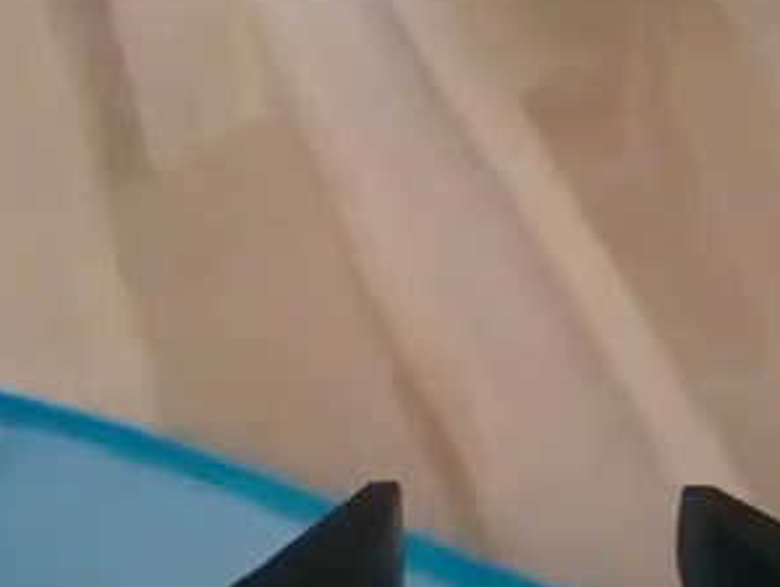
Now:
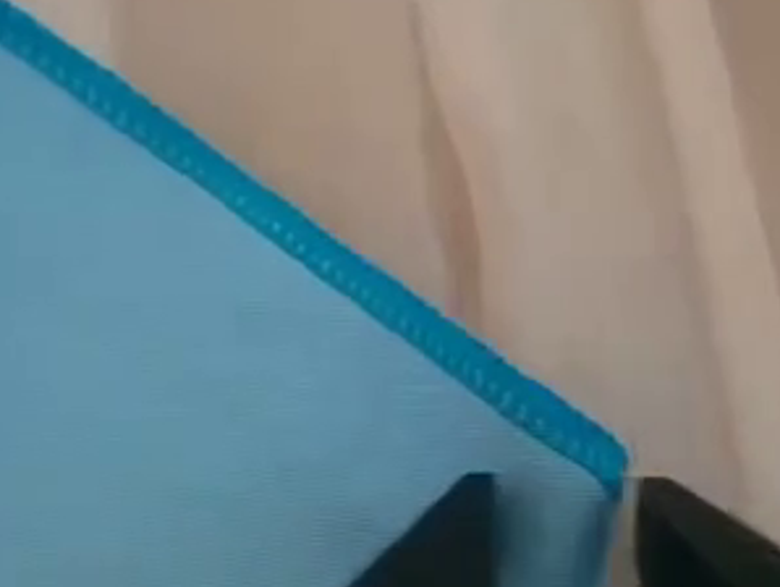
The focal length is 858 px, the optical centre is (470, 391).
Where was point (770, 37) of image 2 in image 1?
[644, 228]
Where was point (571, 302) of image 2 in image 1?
[547, 486]
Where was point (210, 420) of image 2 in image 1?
out of view
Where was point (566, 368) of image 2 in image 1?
[558, 541]
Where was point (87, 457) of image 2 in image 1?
out of view
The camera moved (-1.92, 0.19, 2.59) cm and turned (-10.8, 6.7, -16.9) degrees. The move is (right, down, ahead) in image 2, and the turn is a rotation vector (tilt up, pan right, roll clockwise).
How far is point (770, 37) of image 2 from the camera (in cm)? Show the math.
In image 1: (644, 228)
Lens distortion: small
With the camera's turn undone = (644, 228) rotated by (10.8, -6.7, 16.9) degrees = (614, 106)
Parallax in x = 614 - 770 = -156 px
Pixels from centre = 614 - 470 = 144 px
Depth = (focal length * move right - pixels from centre * move ahead) / parallax = (858 * (-1.92) - 144 * 2.59) / (-156) = (-1647.36 - 372.96) / (-156) = -2020.32 / (-156) = 13.0 cm
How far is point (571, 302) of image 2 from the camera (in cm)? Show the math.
In image 1: (547, 486)
Lens distortion: small
With the camera's turn undone = (547, 486) rotated by (10.8, -6.7, 16.9) degrees = (440, 329)
Parallax in x = 440 - 571 = -131 px
Pixels from centre = 440 - 470 = -30 px
Depth = (focal length * move right - pixels from centre * move ahead) / parallax = (858 * (-1.92) - (-30) * 2.59) / (-131) = (-1647.36 - (-77.7)) / (-131) = -1569.66 / (-131) = 12.0 cm
